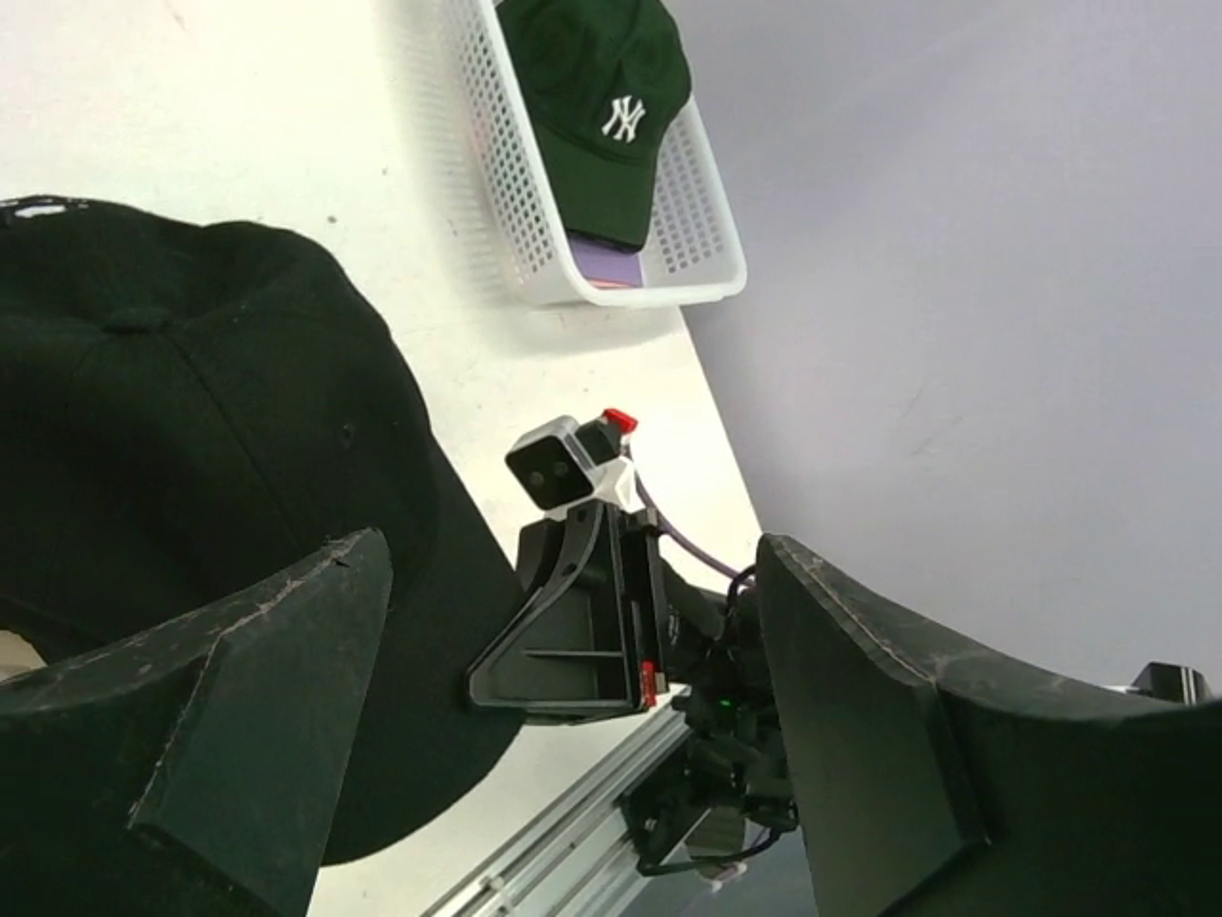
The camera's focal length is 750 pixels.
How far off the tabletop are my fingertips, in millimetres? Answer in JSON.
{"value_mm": 382}
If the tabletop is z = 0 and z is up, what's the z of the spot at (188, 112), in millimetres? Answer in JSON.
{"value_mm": 0}
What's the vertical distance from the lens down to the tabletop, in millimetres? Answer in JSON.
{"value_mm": 493}
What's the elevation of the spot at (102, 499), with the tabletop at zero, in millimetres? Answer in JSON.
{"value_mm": 223}
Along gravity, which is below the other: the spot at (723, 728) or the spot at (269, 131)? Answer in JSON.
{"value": "spot at (269, 131)"}
